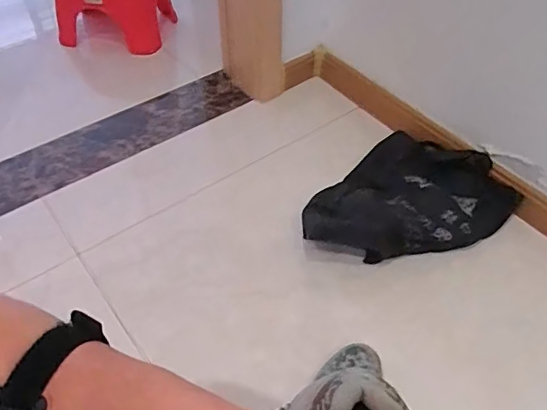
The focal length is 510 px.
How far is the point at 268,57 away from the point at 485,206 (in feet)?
2.16

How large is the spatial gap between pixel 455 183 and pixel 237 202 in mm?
453

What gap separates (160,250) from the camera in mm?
983

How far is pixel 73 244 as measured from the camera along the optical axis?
0.99m

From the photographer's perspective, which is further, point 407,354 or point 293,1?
point 293,1

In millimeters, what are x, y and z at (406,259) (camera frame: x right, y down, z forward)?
(254, 104, 976)

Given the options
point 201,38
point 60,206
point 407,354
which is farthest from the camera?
point 201,38

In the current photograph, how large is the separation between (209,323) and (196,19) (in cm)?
105.2

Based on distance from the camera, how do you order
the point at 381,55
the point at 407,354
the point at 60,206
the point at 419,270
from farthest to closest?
the point at 381,55 > the point at 60,206 > the point at 419,270 > the point at 407,354

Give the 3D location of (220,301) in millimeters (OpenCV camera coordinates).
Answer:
(-95, 175, 919)

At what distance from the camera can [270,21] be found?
51.33 inches

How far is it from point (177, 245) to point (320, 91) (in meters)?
0.60

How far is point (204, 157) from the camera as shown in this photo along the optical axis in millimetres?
1192

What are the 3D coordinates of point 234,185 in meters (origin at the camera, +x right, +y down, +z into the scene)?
(-0.088, -0.044, 1.137)

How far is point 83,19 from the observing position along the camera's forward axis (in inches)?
59.43

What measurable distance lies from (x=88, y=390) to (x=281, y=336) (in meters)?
0.63

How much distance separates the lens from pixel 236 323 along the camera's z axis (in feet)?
2.90

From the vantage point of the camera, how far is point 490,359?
32.20 inches

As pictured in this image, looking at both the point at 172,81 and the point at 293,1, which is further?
the point at 172,81

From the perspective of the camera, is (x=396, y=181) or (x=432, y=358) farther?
(x=396, y=181)

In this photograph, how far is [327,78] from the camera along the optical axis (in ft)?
4.45

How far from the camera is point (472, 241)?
99.4 cm

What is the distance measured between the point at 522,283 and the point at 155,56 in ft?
4.08
